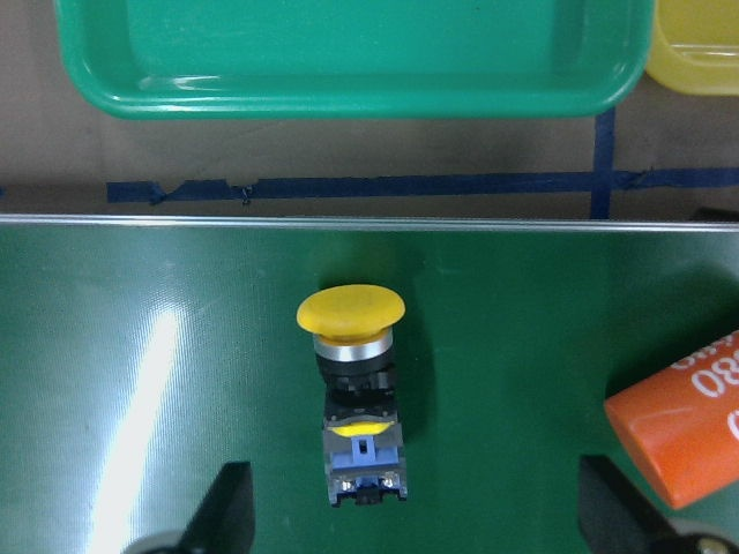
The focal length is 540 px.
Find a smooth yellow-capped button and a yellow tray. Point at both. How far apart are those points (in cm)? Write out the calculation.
Smooth yellow-capped button: pixel (350, 314), depth: about 19.7 cm
Yellow tray: pixel (694, 57), depth: about 24.0 cm
Gap in the image plane: about 19.0 cm
Depth gap = 24.0 - 19.7 = 4.3 cm
Distance = sqrt(gap in the image plane^2 + depth gap^2) = sqrt(19.0^2 + 4.3^2) = 19.5 cm
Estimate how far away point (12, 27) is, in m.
0.25
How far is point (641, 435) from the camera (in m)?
0.20
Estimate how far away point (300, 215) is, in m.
0.27
